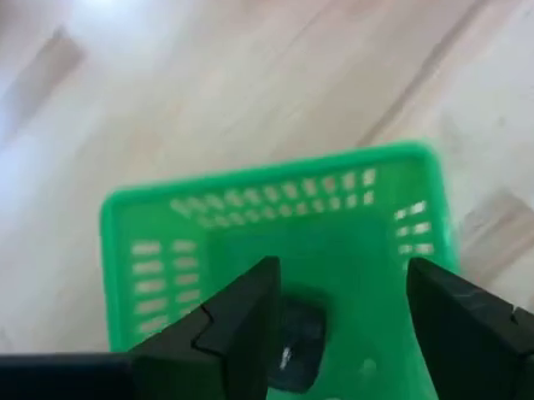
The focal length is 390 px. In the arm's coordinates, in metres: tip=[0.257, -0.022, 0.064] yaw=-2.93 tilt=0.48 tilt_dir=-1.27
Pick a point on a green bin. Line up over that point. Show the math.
Green bin: at (270, 215)
Going straight down, the gripper lands at: (339, 267)
Offset right in the picture ≈ -0.029 m
Offset up in the picture ≈ 0.023 m
Picture right, in the arm's axes = (cos(yaw), sin(yaw)) = (cos(-2.93), sin(-2.93)) = (-0.978, -0.210)
Picture up, in the arm's axes = (-sin(yaw), cos(yaw)) = (0.210, -0.978)
Move = offset right · picture right + offset up · picture up = -0.029 · (-0.978, -0.210) + 0.023 · (0.210, -0.978) = (0.033, -0.016) m
New position = tip + move = (0.257, -0.022) + (0.033, -0.016) = (0.290, -0.038) m
Length of the move = √(0.033² + (-0.016)²) = 0.037 m
Lined up to begin with (within 0.02 m)? 0.037 ≥ 0.02, so no
